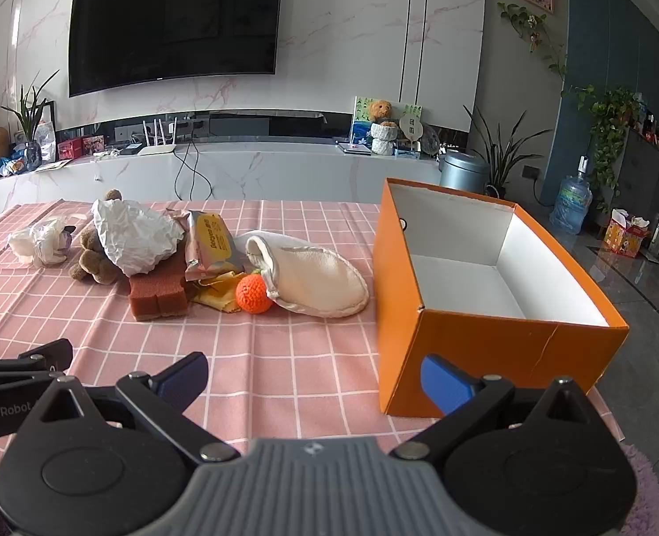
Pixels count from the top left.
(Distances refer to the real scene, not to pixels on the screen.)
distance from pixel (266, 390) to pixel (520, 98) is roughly 233.2 cm
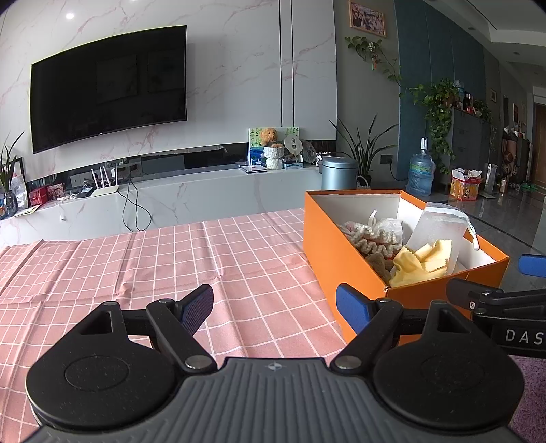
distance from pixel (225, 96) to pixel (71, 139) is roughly 112.8 cm
